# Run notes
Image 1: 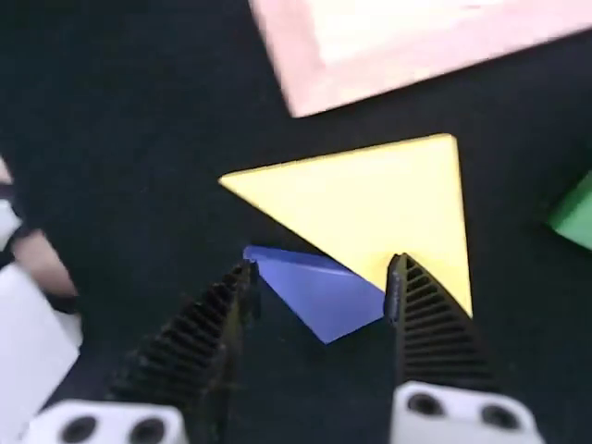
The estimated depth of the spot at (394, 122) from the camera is 0.124 metres.
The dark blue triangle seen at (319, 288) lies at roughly 0.141 metres from the camera.
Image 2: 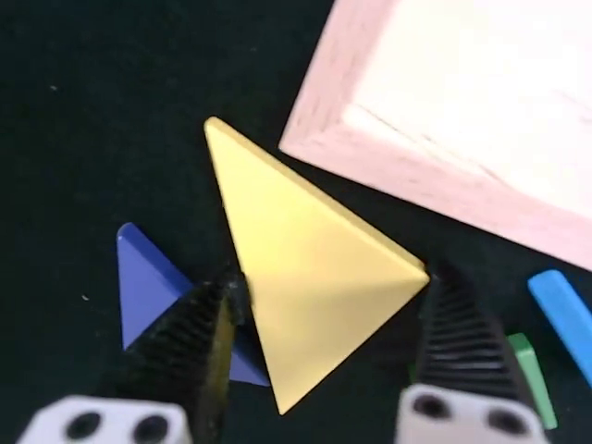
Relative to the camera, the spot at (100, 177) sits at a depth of 0.108 metres.
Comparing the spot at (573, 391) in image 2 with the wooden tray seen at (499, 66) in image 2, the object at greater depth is the spot at (573, 391) in image 2.
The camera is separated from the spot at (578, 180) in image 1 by 0.126 metres.
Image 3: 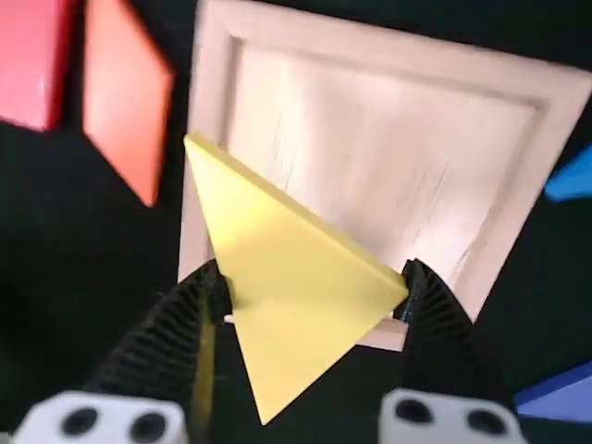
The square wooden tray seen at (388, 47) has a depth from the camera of 0.135 metres.
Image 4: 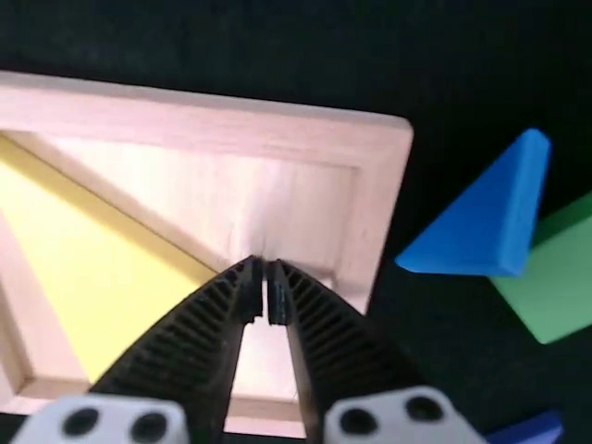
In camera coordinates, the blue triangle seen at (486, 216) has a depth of 0.096 metres.
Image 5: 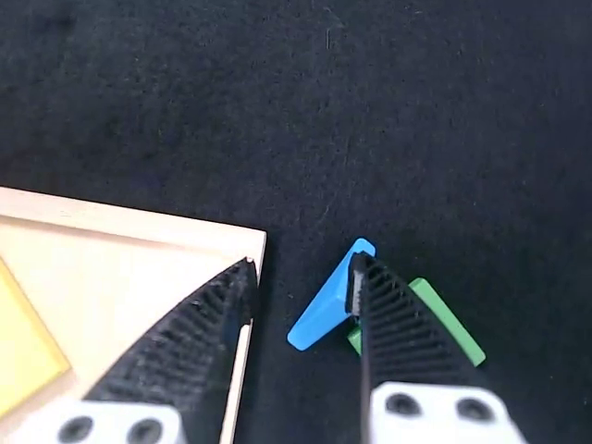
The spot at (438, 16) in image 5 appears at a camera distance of 0.171 metres.
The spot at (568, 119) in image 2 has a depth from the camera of 0.098 metres.
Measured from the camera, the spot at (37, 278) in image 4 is 0.126 metres away.
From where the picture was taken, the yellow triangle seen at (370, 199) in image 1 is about 0.126 metres away.
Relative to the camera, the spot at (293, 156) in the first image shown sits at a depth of 0.129 metres.
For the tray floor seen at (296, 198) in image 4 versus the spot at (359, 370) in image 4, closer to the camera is the spot at (359, 370) in image 4.
